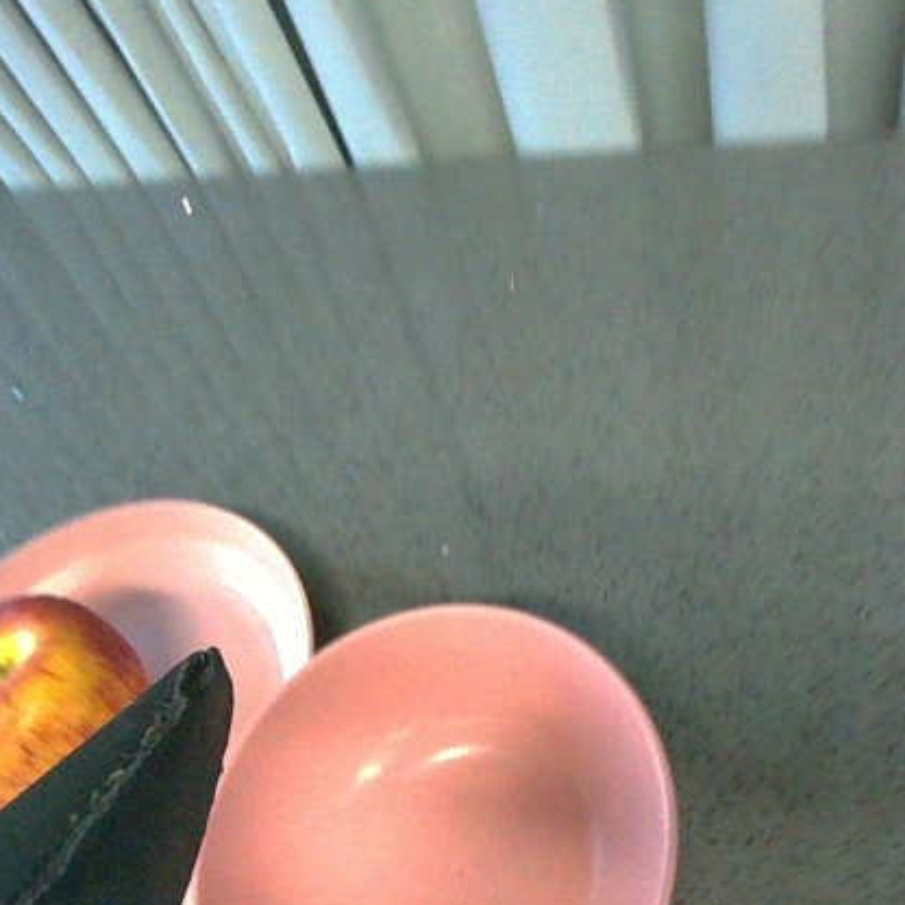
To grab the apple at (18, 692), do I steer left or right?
left
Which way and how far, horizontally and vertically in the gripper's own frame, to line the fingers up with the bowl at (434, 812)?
left: 0.026 m, then down: 0.174 m
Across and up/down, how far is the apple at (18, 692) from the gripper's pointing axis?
left: 0.171 m, then down: 0.146 m
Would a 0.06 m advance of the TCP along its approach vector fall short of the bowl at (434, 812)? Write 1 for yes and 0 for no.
1
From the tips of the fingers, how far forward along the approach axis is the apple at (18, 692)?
0.144 m
